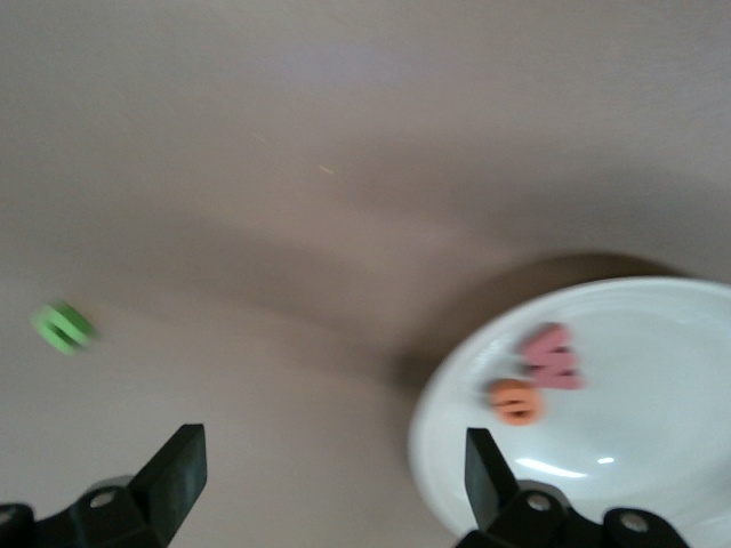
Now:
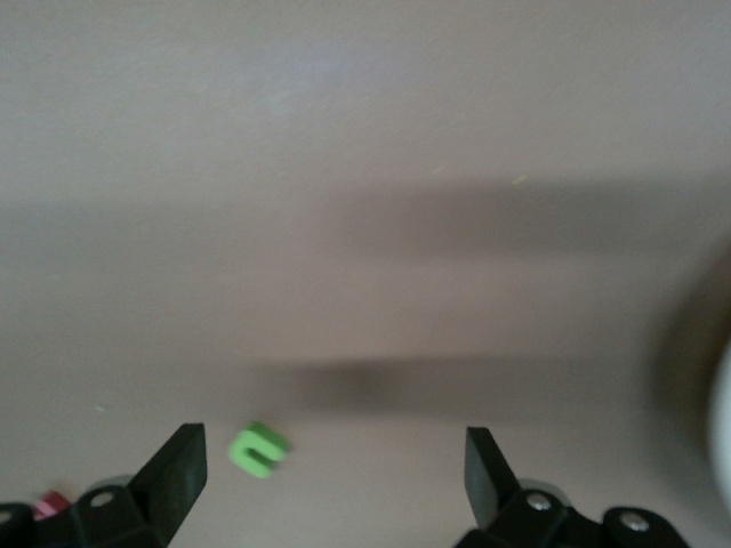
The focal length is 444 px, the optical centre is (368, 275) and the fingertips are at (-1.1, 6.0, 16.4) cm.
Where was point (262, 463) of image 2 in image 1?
[69, 344]
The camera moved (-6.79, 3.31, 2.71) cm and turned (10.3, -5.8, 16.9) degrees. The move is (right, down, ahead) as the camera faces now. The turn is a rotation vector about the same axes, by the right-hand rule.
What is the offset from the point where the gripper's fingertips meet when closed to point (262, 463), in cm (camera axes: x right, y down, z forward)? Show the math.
Same point in image 1: (69, 344)
Lens distortion: small
Without the rotation = (69, 344) rotated by (-10.3, 5.8, -16.9) degrees = (158, 501)
Shift in x = 158 - 262 = -104 px
Pixels from centre = 158 - 368 = -210 px
Depth = (focal length * move right - pixels from centre * move ahead) / shift = (444 * (-6.79) - (-210) * 2.71) / (-104) = (-3014.76 - (-569.1)) / (-104) = -2445.66 / (-104) = 23.5 cm
Right of the camera = (x - centre x) * depth / focal length = (262 - 368) * 23.5 / 444 = -5.6 cm
Down from the camera = (y - centre y) * depth / focal length = (463 - 275) * 23.5 / 444 = 10.0 cm
From the fingertips = (right, down, depth) - fingertips = (-5.6, 10.0, 23.5) - (-1.1, 6.0, 16.4) = (-4.5, 4.0, 7.1) cm
If I closed now, would that point be between the fingertips? no
